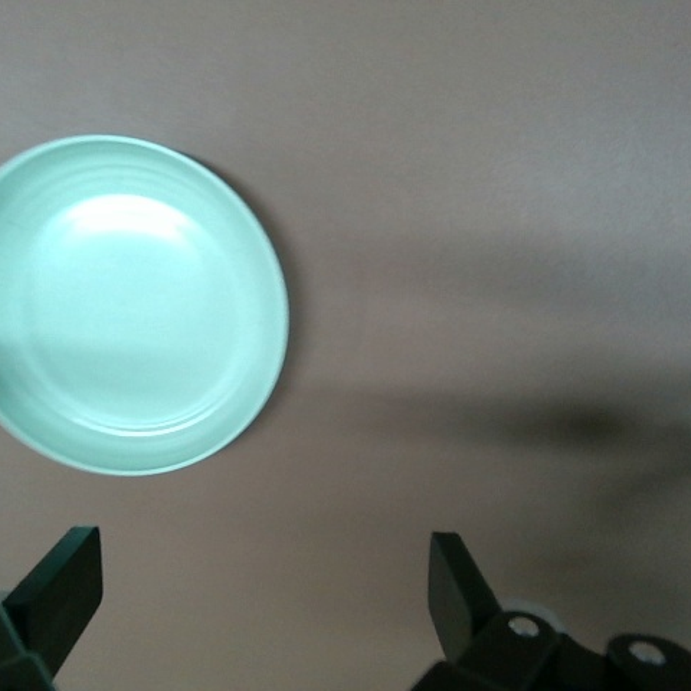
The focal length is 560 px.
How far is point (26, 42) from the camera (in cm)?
30.7
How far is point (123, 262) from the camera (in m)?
0.333
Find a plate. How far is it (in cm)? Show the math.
Position in the image: (115, 291)
Edge pixels: (114, 137), (114, 474)
Size in the image = 474 - 137 = 337 px
Actual size ≈ 19.9 cm
Depth = focal length * actual size / size in the image = 560 * 19.9 / 337 = 33.1 cm
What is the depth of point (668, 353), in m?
0.346
